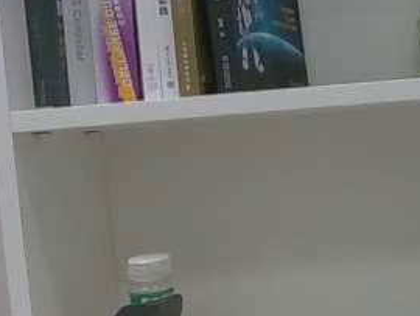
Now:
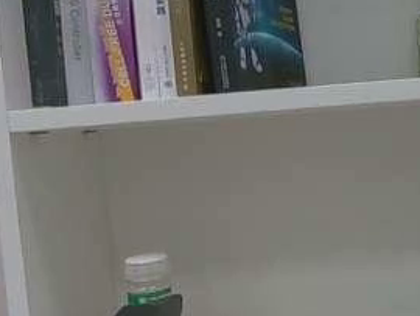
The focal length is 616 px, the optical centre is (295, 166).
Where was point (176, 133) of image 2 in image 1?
[178, 133]
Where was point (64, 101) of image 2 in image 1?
[67, 102]
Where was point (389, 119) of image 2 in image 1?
[391, 119]
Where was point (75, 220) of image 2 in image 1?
[77, 220]
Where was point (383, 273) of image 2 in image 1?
[385, 273]
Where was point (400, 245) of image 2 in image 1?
[402, 245]
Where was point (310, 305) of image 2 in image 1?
[312, 305]
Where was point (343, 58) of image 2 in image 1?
[344, 58]
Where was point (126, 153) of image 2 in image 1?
[128, 153]
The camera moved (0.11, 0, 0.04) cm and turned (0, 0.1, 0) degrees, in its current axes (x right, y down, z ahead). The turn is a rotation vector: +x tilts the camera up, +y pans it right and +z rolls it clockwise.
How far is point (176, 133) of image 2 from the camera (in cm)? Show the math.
Match in image 1: (178, 133)
Lens distortion: small
With the camera's turn undone = (178, 133) rotated by (0, -0.1, 0) degrees = (177, 133)
Disparity in x = 177 - 176 = 1 px, too small to triangulate
Depth by eye ≈ 73.7 cm
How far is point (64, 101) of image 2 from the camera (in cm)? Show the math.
Match in image 1: (67, 102)
Lens distortion: small
With the camera's turn undone = (67, 102) rotated by (0, -0.1, 0) degrees = (66, 102)
Disparity in x = 66 - 64 = 2 px, too small to triangulate
Depth by eye ≈ 58.9 cm
